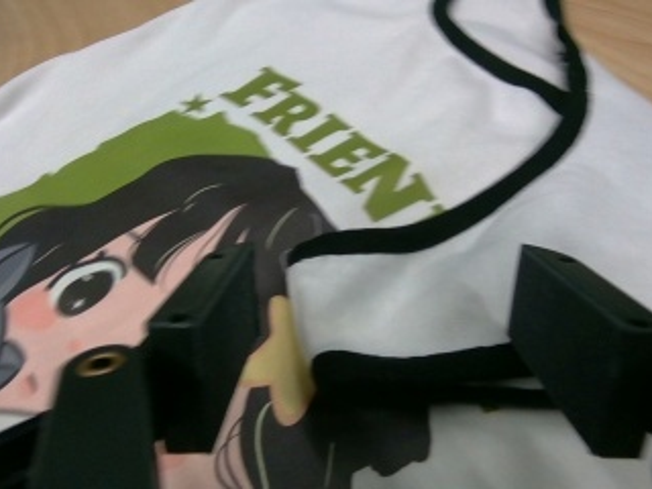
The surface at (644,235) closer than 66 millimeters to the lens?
no
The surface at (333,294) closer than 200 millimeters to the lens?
yes
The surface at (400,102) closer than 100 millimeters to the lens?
no
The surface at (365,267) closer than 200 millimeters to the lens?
yes
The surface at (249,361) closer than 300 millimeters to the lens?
yes
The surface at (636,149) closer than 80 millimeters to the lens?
no
